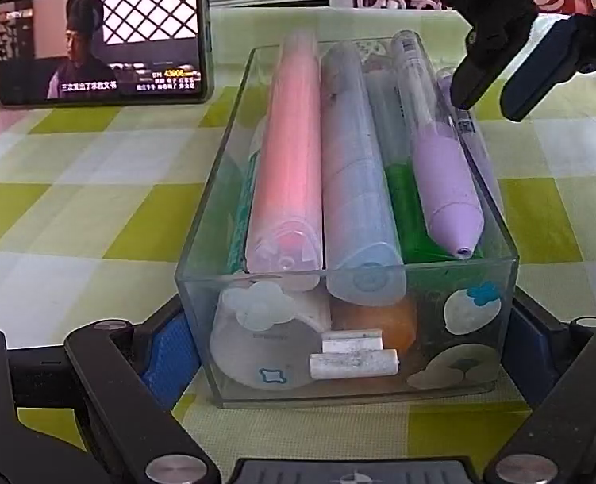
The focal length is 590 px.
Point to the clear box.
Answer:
(347, 257)

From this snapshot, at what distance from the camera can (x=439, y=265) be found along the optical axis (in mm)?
112

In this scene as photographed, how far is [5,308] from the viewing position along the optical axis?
0.631ft

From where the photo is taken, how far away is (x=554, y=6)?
34.3 cm

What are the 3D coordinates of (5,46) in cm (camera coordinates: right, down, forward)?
(-19.6, -12.0, 34.1)

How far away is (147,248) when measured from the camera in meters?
0.214

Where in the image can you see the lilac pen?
(448, 178)

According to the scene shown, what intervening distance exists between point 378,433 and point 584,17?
0.530 ft

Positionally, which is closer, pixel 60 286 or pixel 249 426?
pixel 249 426

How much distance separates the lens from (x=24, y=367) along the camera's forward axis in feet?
0.298

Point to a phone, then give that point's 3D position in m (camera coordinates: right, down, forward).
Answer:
(98,46), at (-0.120, -0.111, 0.324)

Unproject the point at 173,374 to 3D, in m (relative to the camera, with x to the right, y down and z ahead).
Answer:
(-0.026, 0.028, 0.119)

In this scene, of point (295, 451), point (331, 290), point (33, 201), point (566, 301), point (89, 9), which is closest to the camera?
point (331, 290)

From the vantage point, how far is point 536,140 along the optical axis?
9.58 inches

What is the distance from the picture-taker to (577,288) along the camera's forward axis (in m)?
0.166

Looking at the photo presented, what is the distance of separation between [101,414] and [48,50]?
32.0cm

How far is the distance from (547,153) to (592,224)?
0.179 ft

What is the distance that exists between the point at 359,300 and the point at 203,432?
0.058 m

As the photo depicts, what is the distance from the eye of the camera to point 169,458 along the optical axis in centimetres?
6.9

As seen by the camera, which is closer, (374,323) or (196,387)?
(374,323)
